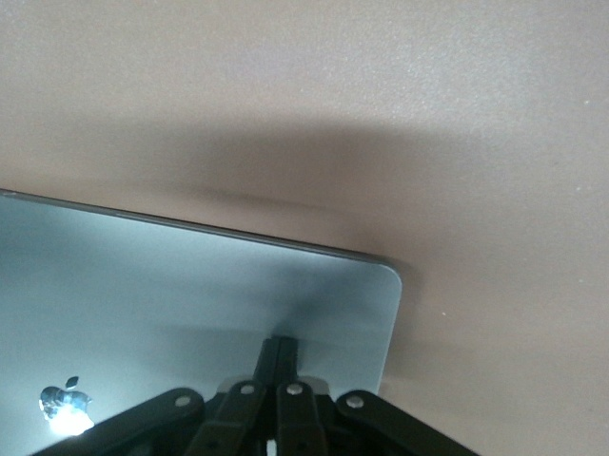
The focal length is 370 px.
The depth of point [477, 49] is 0.130 metres.
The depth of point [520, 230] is 0.145 metres.
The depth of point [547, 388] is 0.162 metres.
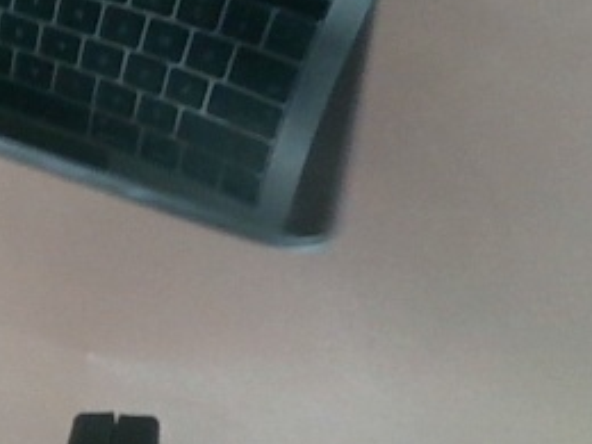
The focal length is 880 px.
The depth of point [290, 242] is 0.417 metres.
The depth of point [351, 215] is 0.403 metres.
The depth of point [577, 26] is 0.336 metres.
